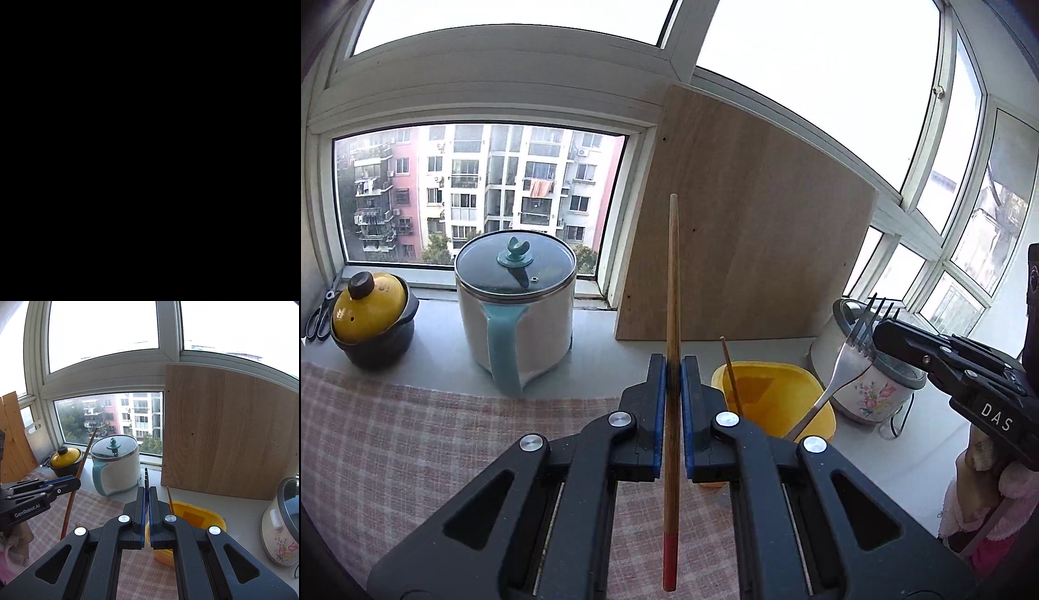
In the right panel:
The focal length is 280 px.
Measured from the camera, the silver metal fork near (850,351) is 14.7 centimeters away.
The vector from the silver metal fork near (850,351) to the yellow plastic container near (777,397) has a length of 22.0 centimeters.
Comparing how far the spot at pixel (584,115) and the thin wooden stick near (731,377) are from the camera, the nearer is the thin wooden stick near (731,377).
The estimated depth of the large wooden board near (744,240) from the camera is 46.5 centimeters.
